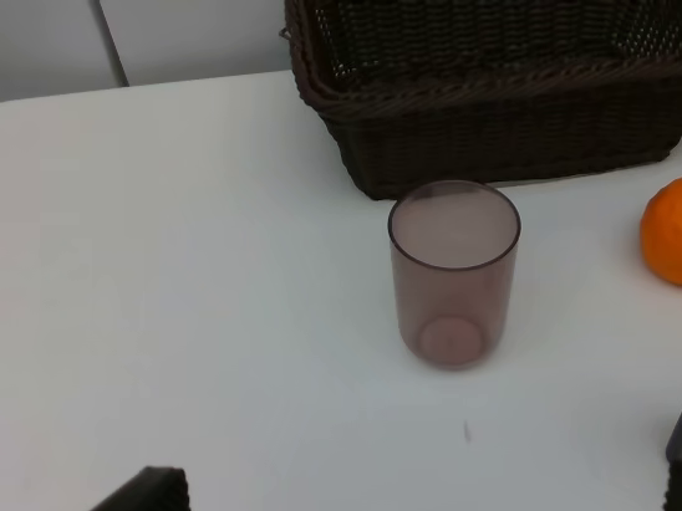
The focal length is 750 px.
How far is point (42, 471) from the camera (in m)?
0.42
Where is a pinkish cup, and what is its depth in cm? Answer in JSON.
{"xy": [454, 272], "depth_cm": 37.6}
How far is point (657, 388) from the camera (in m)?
0.44
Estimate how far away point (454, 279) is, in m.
0.38
